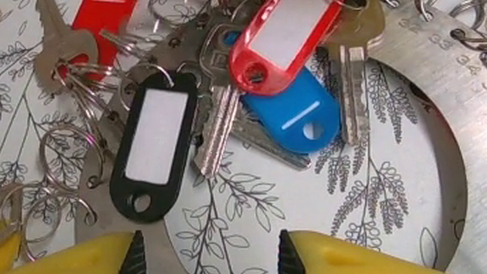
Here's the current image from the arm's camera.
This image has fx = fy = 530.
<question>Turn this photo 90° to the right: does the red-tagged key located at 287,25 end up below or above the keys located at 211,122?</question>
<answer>below</answer>
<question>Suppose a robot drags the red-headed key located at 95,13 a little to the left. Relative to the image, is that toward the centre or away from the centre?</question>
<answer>away from the centre</answer>
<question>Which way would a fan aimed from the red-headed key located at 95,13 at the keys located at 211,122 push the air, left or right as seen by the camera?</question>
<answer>right</answer>
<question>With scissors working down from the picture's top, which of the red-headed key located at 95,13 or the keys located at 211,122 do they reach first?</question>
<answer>the red-headed key</answer>
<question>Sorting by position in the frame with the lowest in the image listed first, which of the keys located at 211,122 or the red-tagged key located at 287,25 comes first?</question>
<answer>the keys</answer>
